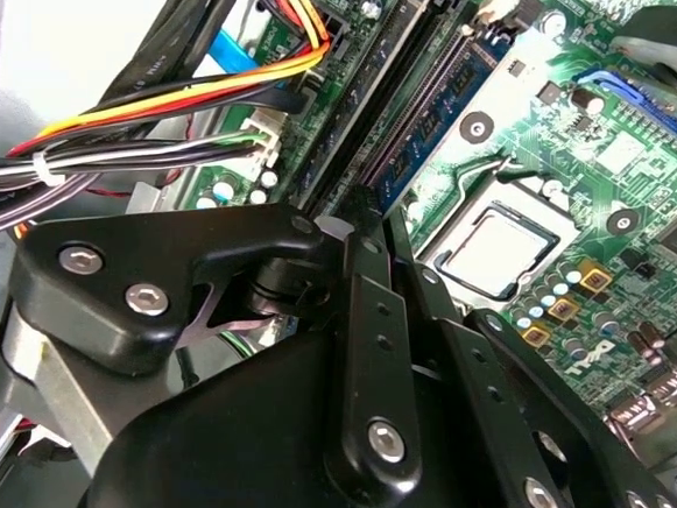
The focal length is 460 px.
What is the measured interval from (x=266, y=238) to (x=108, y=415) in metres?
0.051

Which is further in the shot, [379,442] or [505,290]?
[505,290]

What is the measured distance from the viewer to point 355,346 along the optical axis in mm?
82

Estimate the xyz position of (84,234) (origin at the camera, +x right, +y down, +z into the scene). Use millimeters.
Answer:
(-44, -3, 79)

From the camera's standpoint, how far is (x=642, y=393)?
240mm

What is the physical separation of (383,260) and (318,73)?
0.227 ft

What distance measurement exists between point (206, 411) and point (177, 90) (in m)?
0.081

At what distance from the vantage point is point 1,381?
0.081m

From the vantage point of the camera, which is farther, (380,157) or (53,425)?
(380,157)

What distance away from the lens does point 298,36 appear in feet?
0.407

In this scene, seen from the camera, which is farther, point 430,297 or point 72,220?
point 430,297

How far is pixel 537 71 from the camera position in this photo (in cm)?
15.6

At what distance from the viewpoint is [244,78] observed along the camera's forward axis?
0.116 meters

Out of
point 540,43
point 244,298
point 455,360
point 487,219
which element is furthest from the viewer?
point 487,219

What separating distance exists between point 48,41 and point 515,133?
17.7 cm

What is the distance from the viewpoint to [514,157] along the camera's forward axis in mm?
173

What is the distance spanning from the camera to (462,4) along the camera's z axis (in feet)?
0.455

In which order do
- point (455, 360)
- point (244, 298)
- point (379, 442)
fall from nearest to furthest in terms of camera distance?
point (379, 442)
point (455, 360)
point (244, 298)

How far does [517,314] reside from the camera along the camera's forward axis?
0.207 meters

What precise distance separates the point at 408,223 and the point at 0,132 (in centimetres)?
17.4

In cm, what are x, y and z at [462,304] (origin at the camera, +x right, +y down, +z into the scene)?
(5.4, 2.2, 20.5)

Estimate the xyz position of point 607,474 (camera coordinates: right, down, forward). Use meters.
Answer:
(0.050, 0.041, 0.086)

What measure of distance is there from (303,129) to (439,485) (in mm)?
130
